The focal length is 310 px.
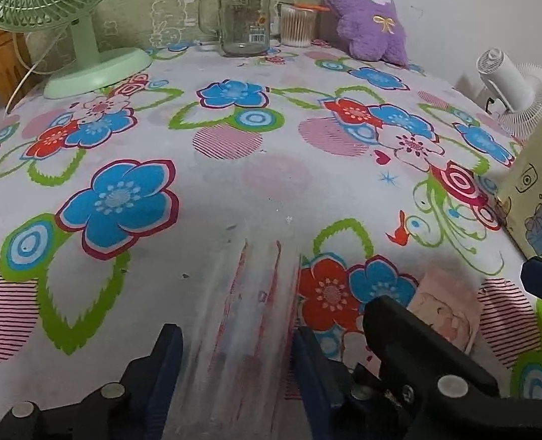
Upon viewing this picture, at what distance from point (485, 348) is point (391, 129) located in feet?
0.69

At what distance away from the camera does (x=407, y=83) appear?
39.3 cm

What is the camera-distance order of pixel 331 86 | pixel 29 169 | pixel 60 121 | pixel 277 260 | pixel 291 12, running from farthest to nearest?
pixel 291 12, pixel 331 86, pixel 60 121, pixel 29 169, pixel 277 260

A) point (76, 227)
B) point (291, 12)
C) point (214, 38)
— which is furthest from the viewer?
point (214, 38)

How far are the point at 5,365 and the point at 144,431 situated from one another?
0.355 ft

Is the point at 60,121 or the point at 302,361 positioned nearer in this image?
the point at 302,361

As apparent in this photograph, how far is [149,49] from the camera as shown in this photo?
479 mm

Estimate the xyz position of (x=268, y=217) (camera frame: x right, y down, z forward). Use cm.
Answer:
(-0.1, -0.1, 17.8)

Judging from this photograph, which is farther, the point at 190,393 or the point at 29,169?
the point at 29,169

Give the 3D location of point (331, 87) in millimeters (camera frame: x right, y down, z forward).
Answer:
(74, -157, 340)

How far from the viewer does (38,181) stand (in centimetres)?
19.8

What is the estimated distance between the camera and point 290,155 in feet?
0.74

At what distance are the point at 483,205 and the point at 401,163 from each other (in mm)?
77

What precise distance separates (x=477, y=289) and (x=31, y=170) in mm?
343

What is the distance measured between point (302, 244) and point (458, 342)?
96mm

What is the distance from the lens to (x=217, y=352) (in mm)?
106

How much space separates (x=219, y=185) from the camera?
196 millimetres

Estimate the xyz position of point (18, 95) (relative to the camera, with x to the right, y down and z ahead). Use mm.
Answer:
(-444, -247, 392)

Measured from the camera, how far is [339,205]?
19.0 centimetres

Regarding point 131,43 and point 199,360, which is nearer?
point 199,360

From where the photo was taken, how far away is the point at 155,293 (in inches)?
5.44

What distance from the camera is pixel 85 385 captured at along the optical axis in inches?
3.99

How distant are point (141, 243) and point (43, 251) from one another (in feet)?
0.22
